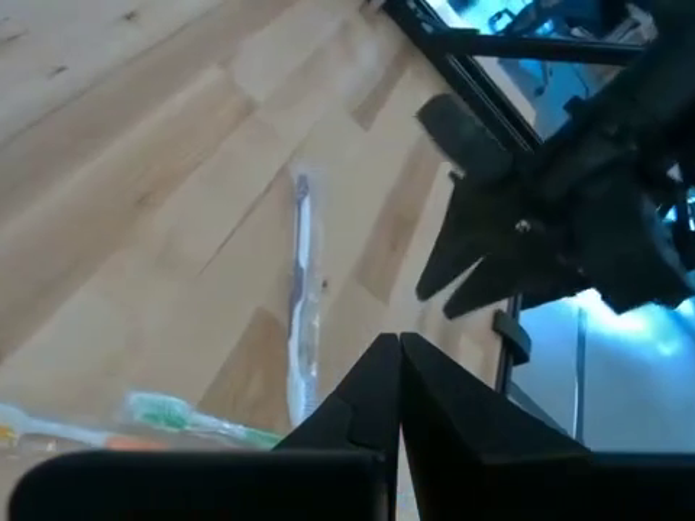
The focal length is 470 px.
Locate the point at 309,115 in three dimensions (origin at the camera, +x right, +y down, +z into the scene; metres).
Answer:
(-0.033, -0.128, 0.416)

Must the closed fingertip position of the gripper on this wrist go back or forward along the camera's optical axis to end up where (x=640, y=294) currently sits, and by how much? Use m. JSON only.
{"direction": "forward", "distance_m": 0.108}

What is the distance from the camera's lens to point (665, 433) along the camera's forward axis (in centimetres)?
255.0

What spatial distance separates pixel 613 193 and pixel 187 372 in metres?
0.24

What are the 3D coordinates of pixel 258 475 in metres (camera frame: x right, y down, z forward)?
(-0.006, 0.016, 0.034)

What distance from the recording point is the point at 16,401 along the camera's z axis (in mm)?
213

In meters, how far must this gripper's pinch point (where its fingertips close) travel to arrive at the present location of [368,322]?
0.26

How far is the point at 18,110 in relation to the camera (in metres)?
0.26

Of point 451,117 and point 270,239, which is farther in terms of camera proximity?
point 270,239

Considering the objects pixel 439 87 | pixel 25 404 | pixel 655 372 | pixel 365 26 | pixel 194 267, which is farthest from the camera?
pixel 655 372

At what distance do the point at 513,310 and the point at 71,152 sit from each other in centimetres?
42.1

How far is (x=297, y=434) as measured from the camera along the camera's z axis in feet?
0.20

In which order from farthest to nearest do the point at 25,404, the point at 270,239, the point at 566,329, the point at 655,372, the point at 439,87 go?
1. the point at 655,372
2. the point at 566,329
3. the point at 439,87
4. the point at 270,239
5. the point at 25,404

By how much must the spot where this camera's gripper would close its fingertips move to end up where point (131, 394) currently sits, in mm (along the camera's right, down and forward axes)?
(-125, 49, 134)

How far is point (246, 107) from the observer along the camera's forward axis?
37.2cm

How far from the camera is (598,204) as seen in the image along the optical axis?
0.753 feet

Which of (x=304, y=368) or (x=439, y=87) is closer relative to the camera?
(x=304, y=368)

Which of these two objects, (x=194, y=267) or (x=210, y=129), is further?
(x=210, y=129)

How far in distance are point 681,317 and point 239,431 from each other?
13.401ft

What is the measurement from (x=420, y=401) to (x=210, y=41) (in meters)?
0.37

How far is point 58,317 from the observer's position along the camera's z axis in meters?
0.24

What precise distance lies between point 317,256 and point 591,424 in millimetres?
2250

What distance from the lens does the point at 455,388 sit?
0.246 ft

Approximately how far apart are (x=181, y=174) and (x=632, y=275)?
0.883ft

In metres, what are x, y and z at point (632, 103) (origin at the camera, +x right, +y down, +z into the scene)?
(0.143, -0.079, 0.229)

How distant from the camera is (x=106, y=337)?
24.7 cm

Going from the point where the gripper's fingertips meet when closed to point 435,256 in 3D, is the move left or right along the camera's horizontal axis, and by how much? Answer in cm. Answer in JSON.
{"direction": "right", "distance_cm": 4.1}
